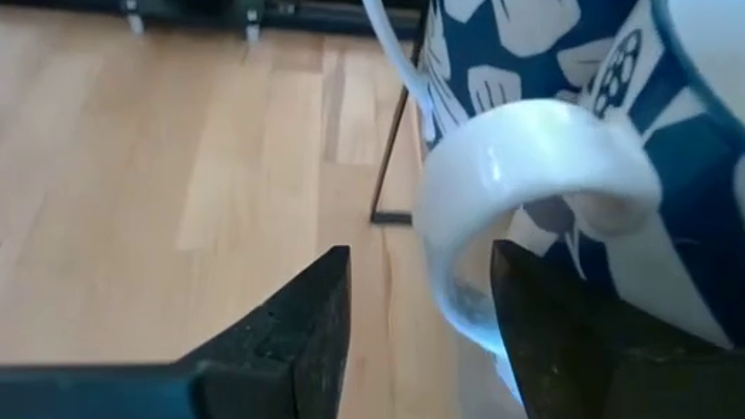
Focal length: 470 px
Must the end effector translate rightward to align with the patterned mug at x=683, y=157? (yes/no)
yes
